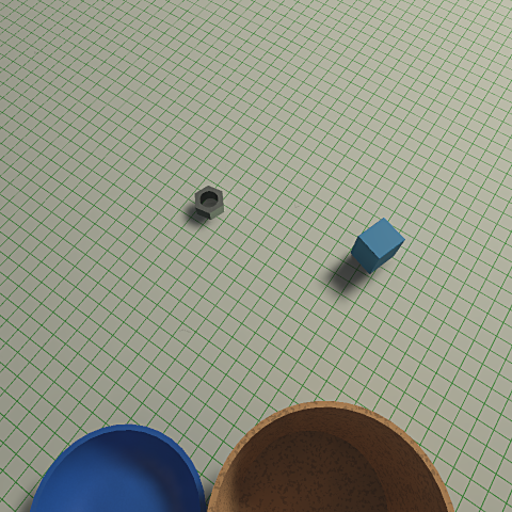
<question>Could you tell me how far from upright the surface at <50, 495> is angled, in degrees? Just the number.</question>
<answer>27</answer>
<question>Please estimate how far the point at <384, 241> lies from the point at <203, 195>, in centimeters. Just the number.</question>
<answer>12.7</answer>
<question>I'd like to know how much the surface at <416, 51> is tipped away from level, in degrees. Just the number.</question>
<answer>0</answer>
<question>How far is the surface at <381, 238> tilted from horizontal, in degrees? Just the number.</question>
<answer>0</answer>
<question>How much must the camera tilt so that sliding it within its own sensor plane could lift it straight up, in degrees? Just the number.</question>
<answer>67</answer>
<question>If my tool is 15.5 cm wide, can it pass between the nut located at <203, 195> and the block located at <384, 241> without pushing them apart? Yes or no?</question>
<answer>no</answer>
